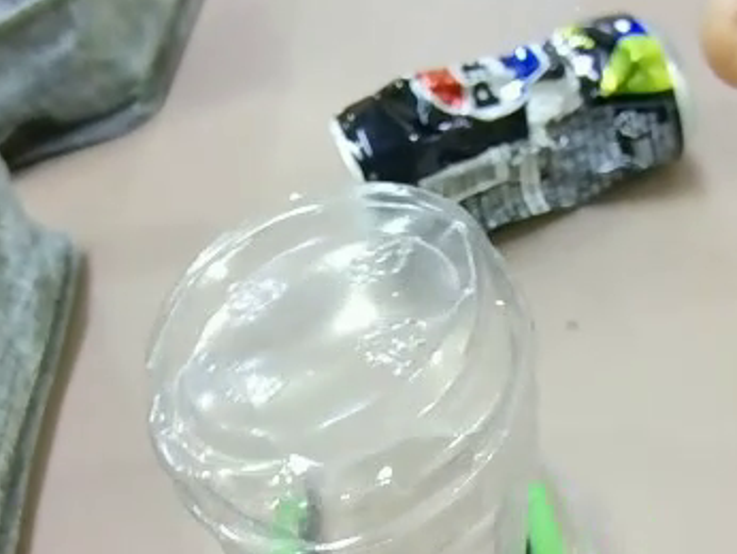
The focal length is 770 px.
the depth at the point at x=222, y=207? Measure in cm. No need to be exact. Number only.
31
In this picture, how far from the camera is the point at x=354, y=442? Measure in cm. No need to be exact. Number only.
9
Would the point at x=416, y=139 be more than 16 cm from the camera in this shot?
Yes.
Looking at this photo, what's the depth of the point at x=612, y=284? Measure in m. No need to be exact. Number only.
0.23
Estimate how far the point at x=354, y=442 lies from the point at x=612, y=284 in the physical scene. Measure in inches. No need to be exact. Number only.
6
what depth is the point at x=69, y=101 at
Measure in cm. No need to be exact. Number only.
36
